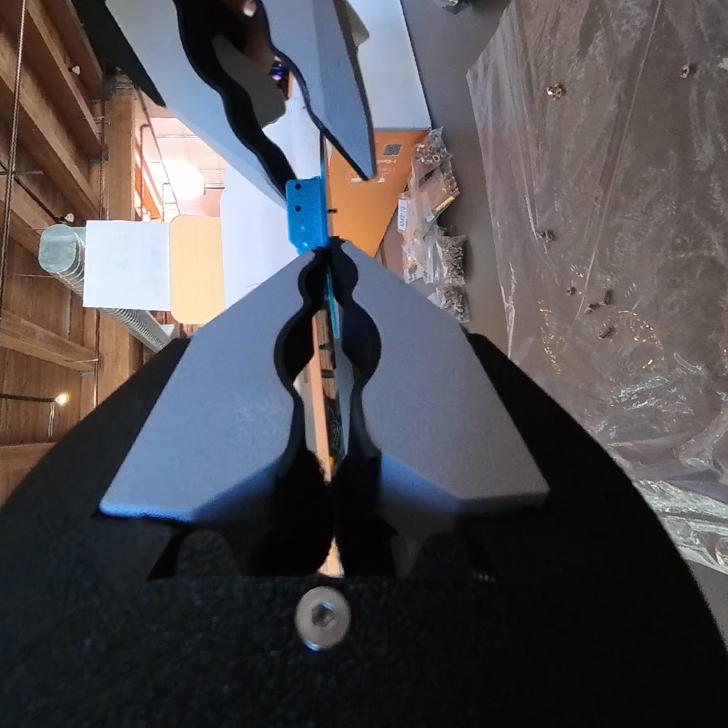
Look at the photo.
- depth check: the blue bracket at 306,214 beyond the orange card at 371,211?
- No
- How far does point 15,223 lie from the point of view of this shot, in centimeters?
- 445.1 centimeters
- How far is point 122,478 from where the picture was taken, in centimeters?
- 6.9 centimeters
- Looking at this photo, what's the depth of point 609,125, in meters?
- 0.211 meters
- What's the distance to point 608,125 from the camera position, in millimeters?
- 211 millimeters
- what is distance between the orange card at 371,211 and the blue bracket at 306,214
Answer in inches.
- 14.7 inches
